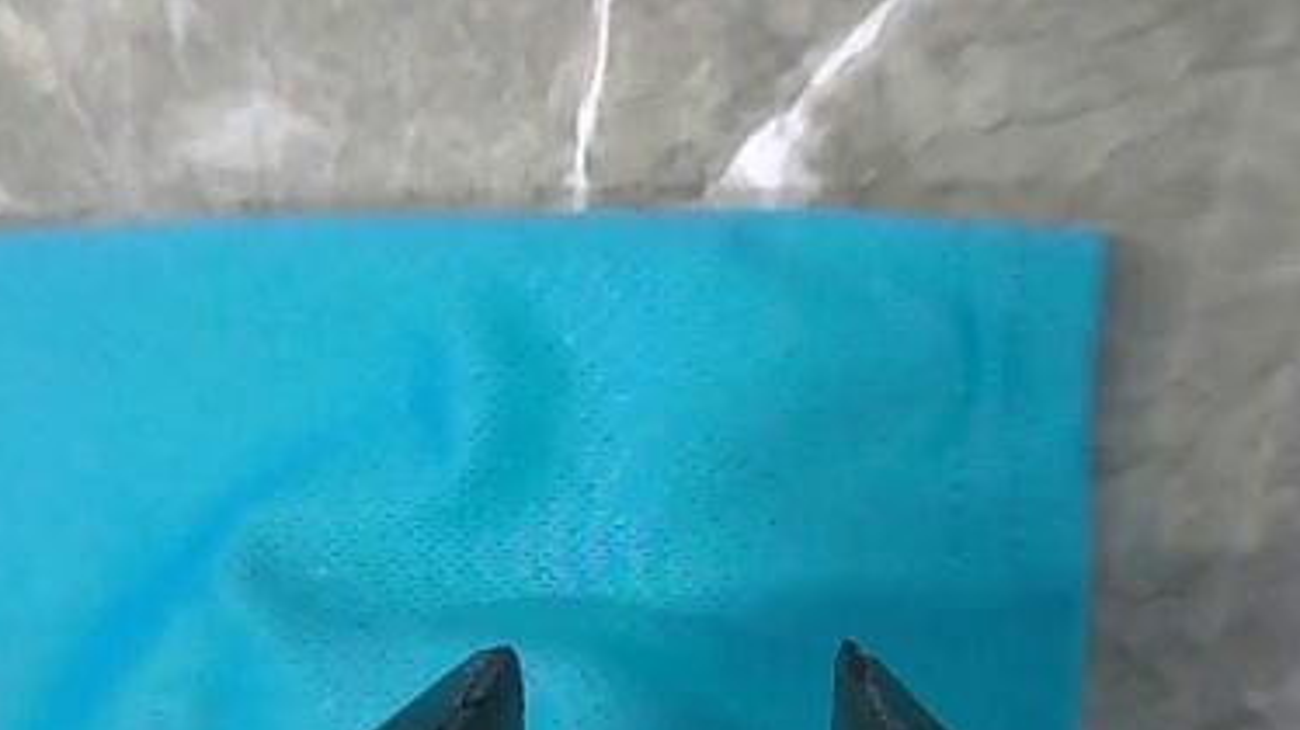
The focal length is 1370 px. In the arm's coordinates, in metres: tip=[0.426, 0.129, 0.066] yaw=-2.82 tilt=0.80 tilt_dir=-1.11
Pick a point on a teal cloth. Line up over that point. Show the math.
Teal cloth: at (8, 550)
Going straight down, the gripper lands at: (732, 622)
Error right in the image ≈ -0.114 m
Error up in the image ≈ 0.009 m
Image right, in the arm's axes = (cos(yaw), sin(yaw)) = (cos(-2.82), sin(-2.82)) = (-0.949, -0.316)
Image up, in the arm's axes = (-sin(yaw), cos(yaw)) = (0.316, -0.949)
Move = error right × image right + error up × image up = -0.114 × (-0.949, -0.316) + 0.009 × (0.316, -0.949) = (0.111, 0.027) m
Goal = tip + move = (0.426, 0.129) + (0.111, 0.027) = (0.537, 0.156) m
Length of the move = √(0.111² + 0.027²) = 0.114 m
Lined up to begin with (within 0.02 m)? 0.114 ≥ 0.02, so no
